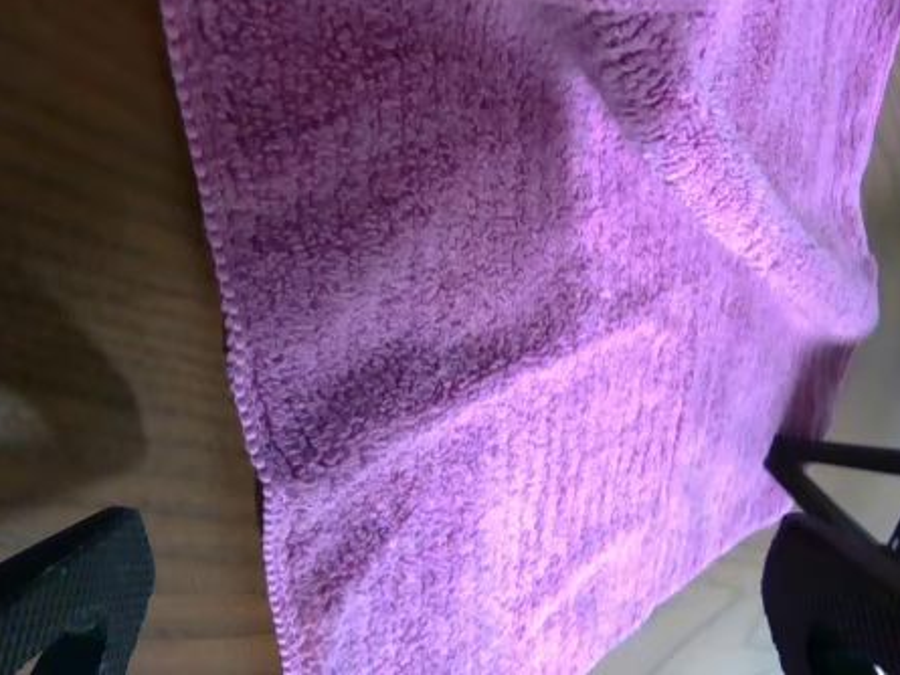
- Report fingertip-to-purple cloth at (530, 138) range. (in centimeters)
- roughly 9.0 centimeters
